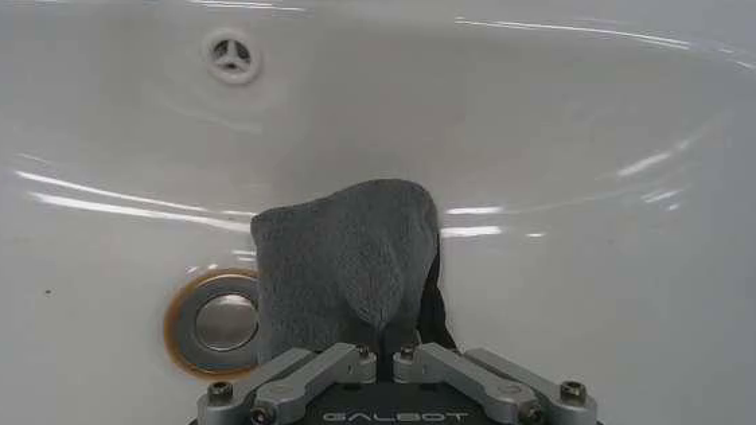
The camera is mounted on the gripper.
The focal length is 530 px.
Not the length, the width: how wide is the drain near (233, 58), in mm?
My estimate is 27 mm.
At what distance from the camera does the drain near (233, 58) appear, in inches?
About 9.9 in from the camera.
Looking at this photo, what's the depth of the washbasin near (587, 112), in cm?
Roughly 24.5 cm from the viewpoint.
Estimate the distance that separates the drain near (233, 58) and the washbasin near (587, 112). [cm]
Somewhere around 17.0 cm.
